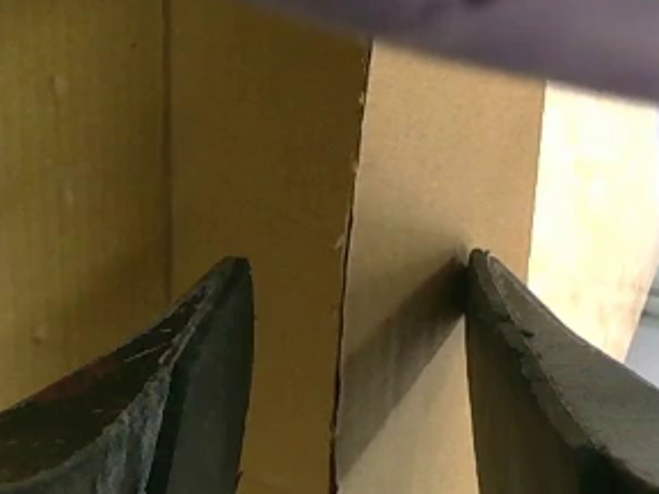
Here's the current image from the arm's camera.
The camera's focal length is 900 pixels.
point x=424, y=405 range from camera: 15 cm.
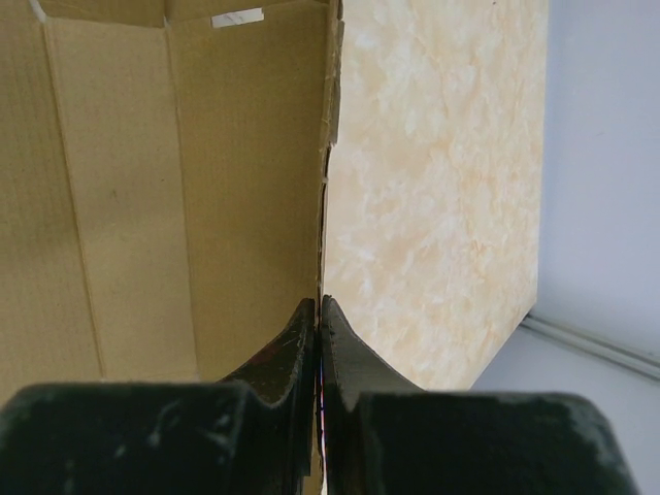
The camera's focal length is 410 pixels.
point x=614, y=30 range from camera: 42 cm.
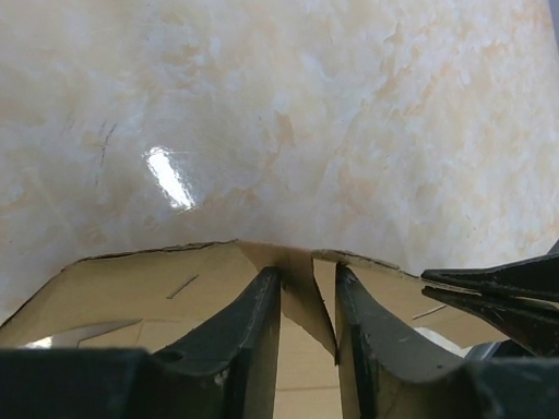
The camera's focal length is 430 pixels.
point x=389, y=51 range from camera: 34 cm.
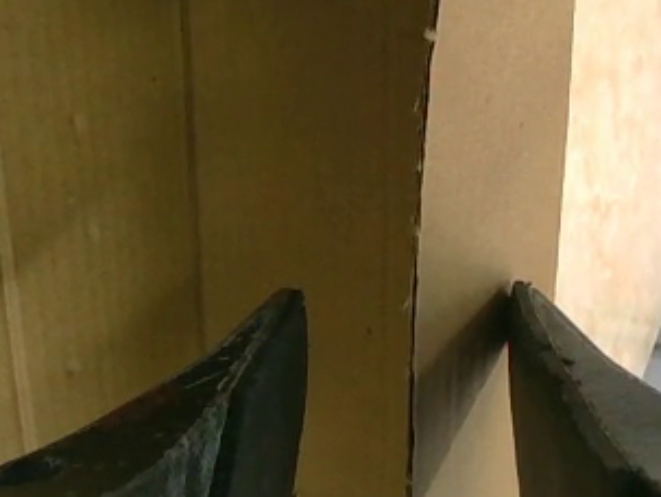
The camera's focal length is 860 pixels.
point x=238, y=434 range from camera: 9 cm.
